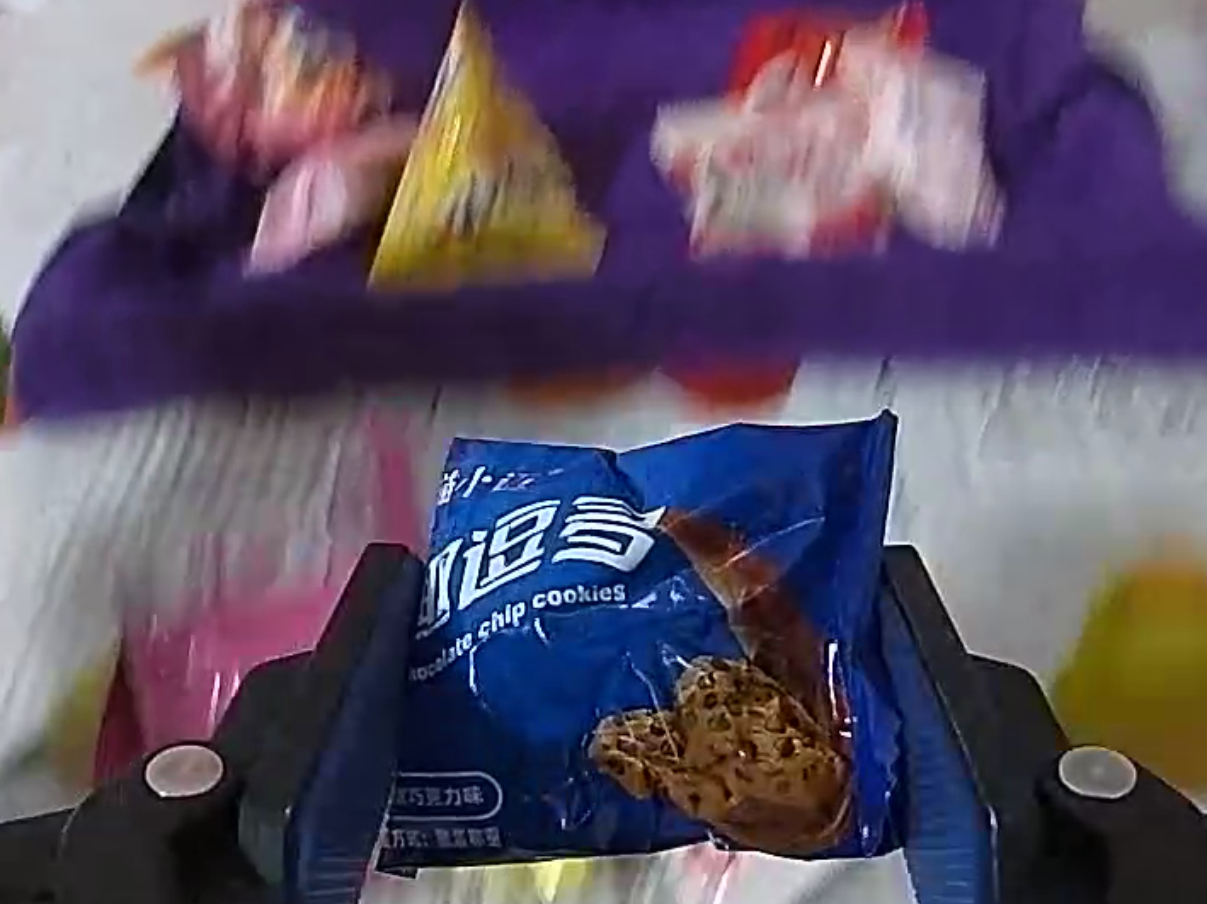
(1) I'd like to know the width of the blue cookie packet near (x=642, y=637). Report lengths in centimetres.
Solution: 4.8 centimetres
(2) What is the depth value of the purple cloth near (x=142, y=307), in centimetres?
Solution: 28.8 centimetres
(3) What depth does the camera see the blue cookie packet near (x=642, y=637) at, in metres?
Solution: 0.098 metres
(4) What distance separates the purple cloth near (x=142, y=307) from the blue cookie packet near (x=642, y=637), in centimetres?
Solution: 24.4 centimetres
